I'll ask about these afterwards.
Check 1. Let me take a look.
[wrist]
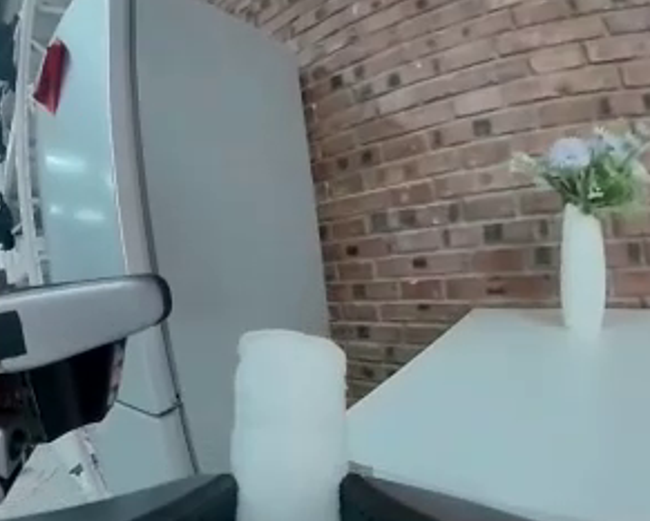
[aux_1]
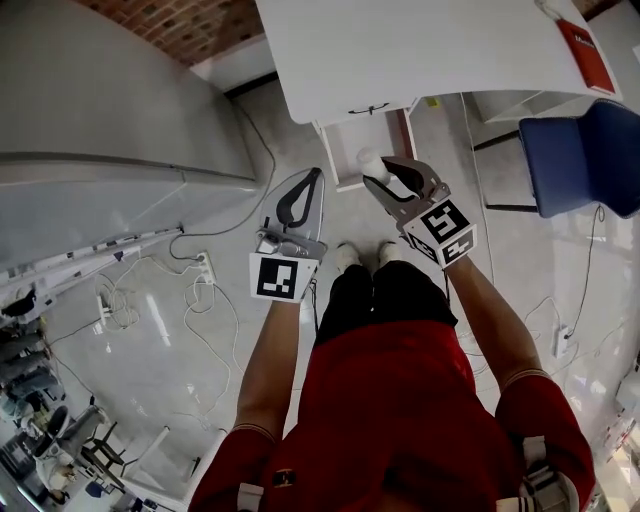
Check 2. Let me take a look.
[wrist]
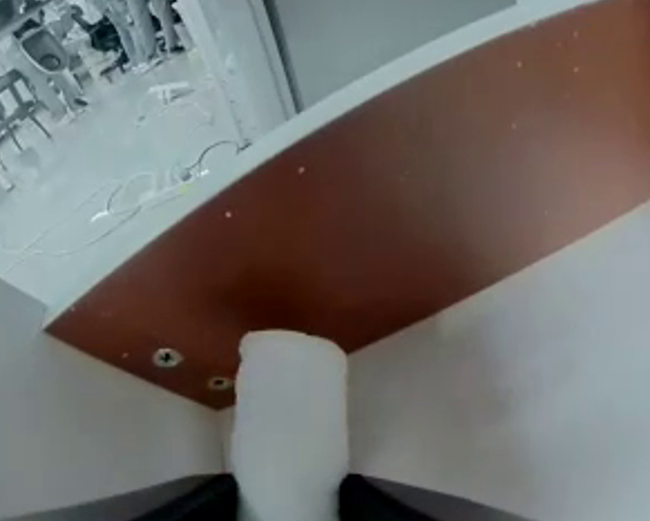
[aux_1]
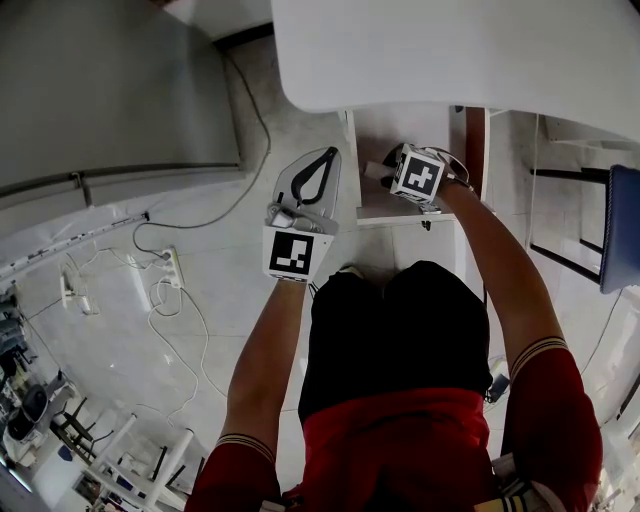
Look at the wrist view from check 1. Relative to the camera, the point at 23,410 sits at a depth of 5 inches.
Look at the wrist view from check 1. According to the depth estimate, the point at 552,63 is 24 inches from the camera.
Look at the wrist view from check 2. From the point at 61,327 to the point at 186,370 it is 2 inches.
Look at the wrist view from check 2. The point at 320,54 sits 16 inches from the camera.
